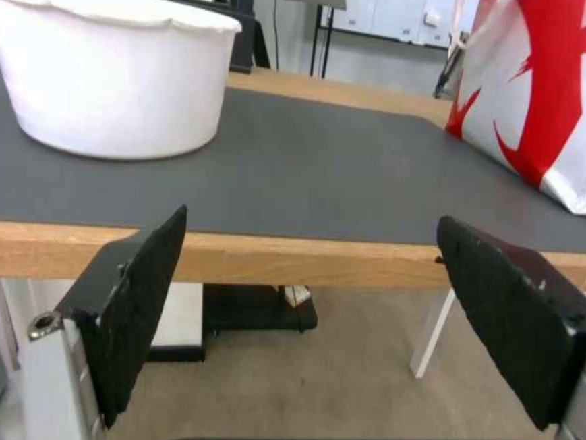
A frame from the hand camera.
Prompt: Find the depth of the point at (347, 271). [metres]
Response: 0.263 m

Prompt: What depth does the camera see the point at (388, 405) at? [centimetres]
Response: 114.2 cm

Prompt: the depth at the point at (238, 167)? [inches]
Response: 12.9 in

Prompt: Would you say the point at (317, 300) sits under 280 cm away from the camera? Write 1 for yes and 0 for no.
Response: 1

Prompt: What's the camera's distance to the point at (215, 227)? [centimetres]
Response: 24.7 cm

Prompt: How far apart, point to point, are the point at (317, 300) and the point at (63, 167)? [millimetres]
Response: 1291 mm

